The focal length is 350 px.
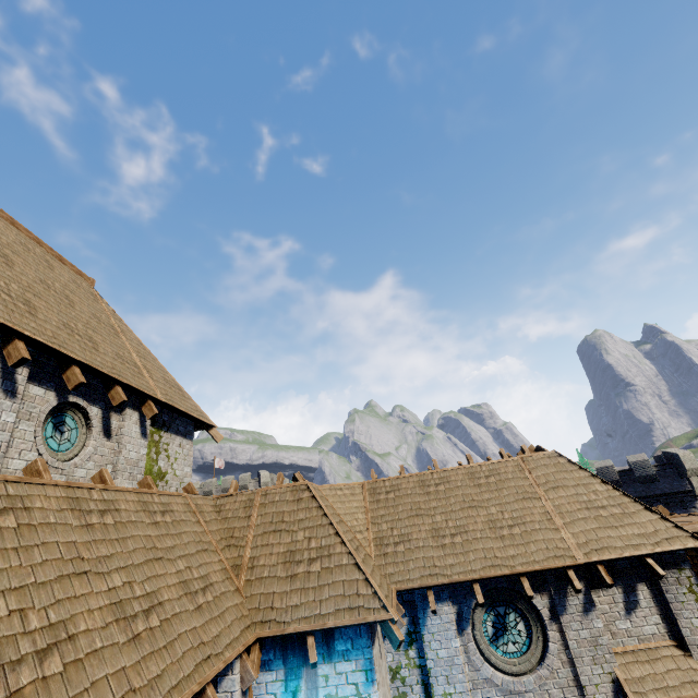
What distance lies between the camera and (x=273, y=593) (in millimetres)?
8219

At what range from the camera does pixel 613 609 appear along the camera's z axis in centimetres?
972

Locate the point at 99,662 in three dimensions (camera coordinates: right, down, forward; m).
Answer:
(-3.12, 3.92, 4.37)

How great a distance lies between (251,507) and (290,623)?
3373 millimetres

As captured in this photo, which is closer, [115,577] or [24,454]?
[115,577]

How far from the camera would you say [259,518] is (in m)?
9.97

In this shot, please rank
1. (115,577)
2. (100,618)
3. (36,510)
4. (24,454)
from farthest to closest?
(24,454)
(115,577)
(36,510)
(100,618)

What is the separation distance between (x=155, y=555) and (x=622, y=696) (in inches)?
467

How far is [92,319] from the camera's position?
10711 millimetres

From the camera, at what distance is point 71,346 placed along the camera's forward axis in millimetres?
8148

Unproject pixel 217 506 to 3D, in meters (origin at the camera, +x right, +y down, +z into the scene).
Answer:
(-3.97, 4.76, 10.53)

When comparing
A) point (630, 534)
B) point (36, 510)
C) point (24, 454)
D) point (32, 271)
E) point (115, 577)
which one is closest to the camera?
point (36, 510)

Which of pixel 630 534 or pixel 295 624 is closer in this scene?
pixel 295 624

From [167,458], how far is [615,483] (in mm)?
34499

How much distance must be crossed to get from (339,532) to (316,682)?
2.90 meters

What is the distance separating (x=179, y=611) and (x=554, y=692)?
9826 millimetres

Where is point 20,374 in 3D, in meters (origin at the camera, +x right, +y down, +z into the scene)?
(-6.49, 0.51, 6.89)

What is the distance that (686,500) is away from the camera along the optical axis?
1074 inches

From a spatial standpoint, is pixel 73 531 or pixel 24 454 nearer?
pixel 73 531

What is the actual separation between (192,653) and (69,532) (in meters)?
2.81

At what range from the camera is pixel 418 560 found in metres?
10.6

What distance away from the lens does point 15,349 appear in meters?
6.51

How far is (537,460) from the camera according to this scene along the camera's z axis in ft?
41.9
